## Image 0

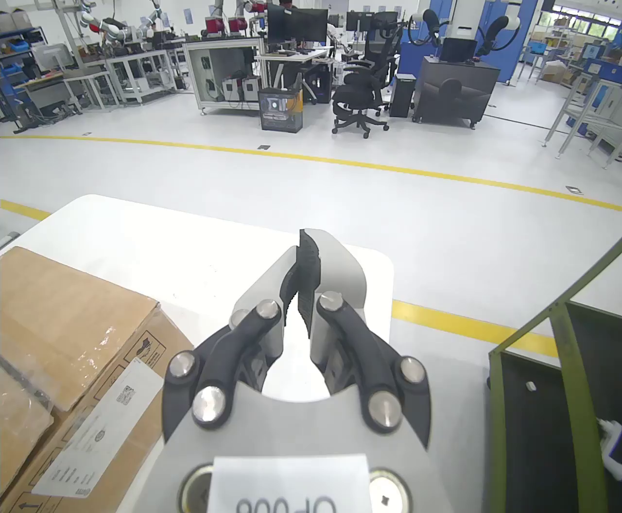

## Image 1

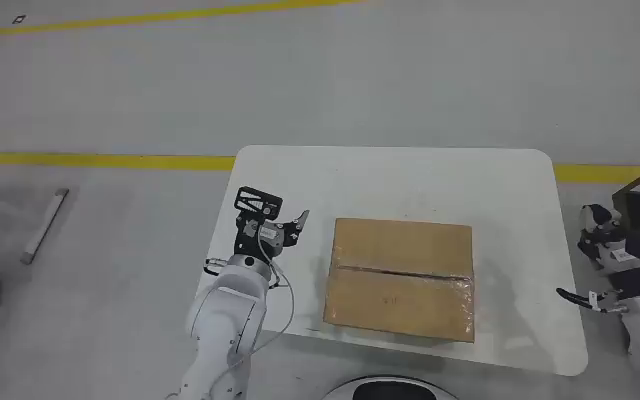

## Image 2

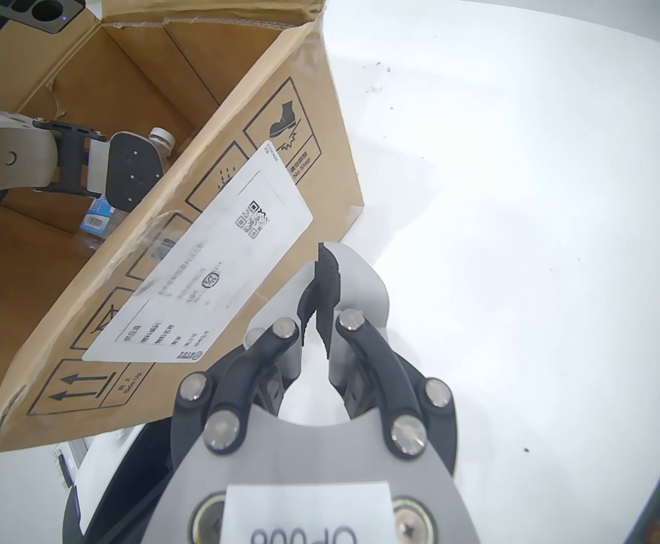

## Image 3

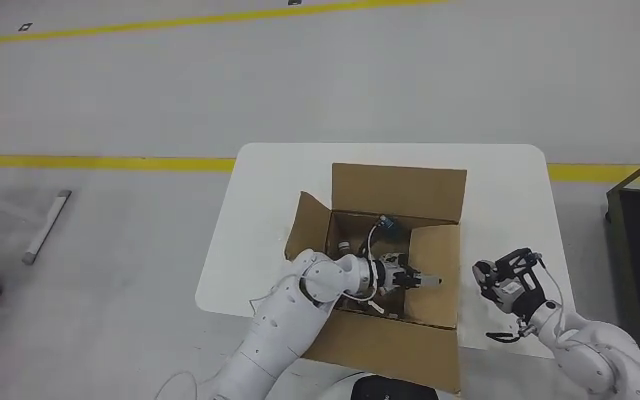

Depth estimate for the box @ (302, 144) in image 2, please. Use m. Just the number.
0.13
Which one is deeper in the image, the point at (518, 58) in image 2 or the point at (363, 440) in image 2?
point at (518, 58) in image 2
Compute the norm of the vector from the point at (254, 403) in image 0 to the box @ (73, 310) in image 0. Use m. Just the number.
0.32
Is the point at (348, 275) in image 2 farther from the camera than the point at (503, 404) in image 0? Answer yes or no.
no
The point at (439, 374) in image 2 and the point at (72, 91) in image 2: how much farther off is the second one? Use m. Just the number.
0.04
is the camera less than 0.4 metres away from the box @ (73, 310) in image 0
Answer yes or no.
yes
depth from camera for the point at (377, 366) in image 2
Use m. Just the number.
0.07
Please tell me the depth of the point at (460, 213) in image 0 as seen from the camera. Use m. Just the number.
1.62
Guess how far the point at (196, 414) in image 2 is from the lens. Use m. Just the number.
0.06
